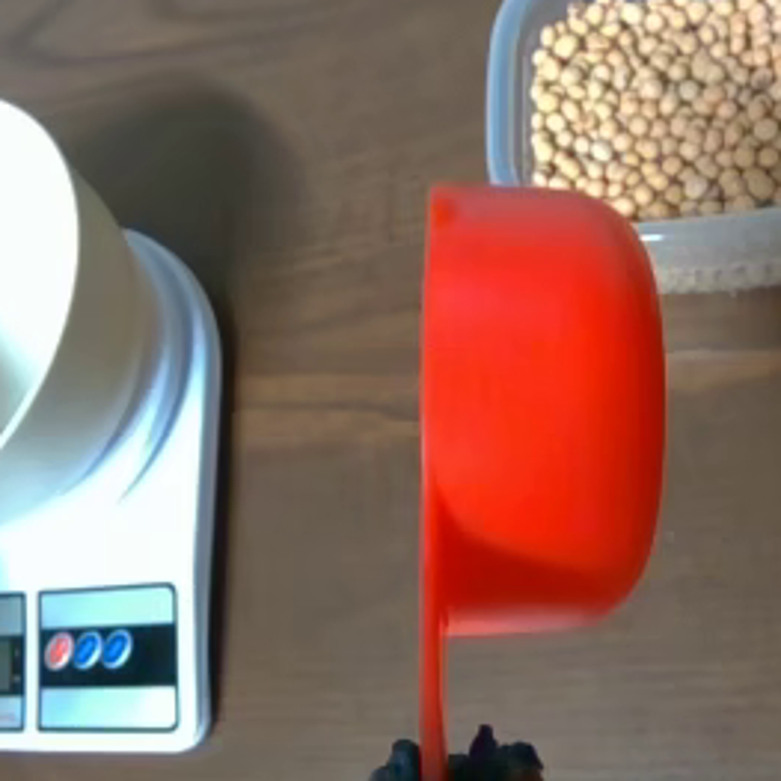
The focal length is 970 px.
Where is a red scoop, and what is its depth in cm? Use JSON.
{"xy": [544, 390], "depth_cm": 9.8}
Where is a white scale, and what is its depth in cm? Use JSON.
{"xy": [51, 610], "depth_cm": 37.9}
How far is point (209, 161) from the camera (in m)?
0.433
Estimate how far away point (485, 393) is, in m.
0.098
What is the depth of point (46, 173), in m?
0.349
